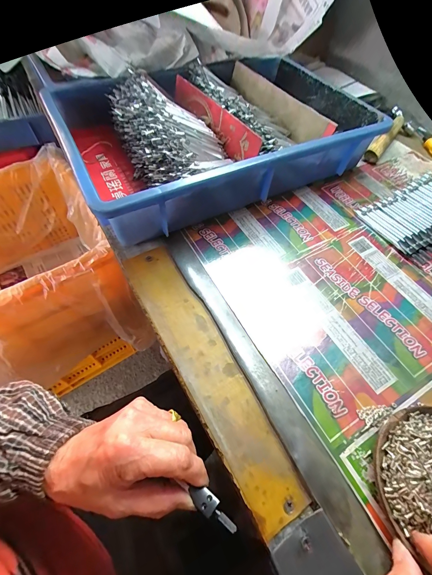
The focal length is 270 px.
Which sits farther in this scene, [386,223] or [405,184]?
[405,184]

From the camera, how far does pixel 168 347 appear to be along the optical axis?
0.863ft

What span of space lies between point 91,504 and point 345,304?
0.956ft

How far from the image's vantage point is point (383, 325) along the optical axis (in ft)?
0.953

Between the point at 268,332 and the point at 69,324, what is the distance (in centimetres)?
46.5

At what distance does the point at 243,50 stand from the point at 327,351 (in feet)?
1.608

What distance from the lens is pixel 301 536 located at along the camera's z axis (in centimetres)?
18.6

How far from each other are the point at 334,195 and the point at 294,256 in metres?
0.142

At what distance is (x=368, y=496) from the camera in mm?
205

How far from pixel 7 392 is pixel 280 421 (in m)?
0.257

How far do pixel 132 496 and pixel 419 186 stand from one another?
0.534m

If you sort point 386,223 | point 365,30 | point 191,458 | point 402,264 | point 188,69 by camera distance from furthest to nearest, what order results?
point 365,30
point 188,69
point 386,223
point 402,264
point 191,458

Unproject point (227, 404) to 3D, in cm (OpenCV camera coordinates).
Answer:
(1.0, 10.6, 23.8)

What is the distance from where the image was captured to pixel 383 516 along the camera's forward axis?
0.199 meters

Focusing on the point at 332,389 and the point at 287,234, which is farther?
the point at 287,234

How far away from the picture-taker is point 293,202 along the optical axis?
0.386 m

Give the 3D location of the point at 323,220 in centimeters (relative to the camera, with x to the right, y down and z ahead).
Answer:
(15.1, -9.4, 37.1)

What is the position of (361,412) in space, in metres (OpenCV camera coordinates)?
(0.131, 0.113, 0.239)

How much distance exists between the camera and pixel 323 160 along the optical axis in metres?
0.375

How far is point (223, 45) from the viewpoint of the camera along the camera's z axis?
423mm

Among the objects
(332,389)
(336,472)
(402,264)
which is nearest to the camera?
(336,472)

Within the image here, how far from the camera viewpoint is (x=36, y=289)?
43.9cm

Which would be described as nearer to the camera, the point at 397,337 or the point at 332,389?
the point at 332,389
